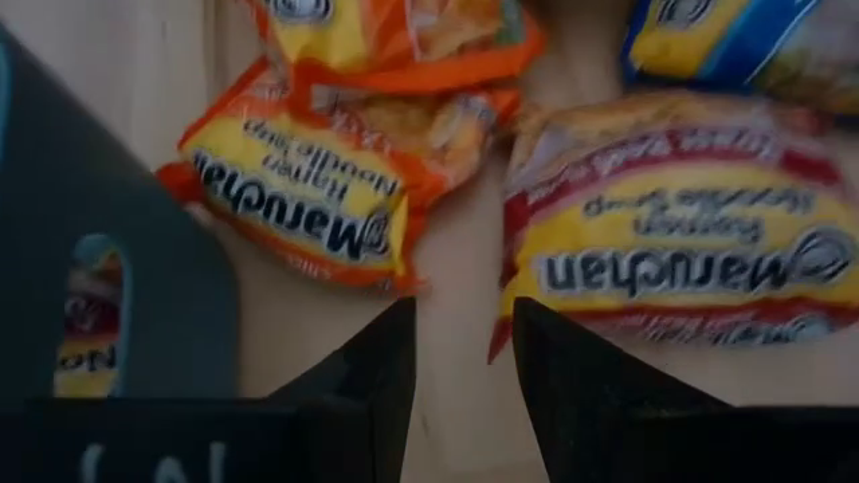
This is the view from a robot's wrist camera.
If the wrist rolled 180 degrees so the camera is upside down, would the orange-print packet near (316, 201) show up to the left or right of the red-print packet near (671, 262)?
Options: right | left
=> right
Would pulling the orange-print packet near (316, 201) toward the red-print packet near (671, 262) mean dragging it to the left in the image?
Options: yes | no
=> no
